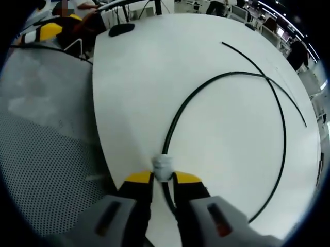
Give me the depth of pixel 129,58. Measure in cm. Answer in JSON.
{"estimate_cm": 19.2}
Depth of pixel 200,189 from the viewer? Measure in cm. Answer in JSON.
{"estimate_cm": 6.8}
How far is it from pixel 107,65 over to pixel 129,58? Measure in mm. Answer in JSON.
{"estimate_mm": 52}
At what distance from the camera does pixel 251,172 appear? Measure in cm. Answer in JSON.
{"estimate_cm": 11.1}
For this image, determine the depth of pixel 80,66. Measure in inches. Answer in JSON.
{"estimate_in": 7.0}
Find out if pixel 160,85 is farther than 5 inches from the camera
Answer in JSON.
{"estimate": true}
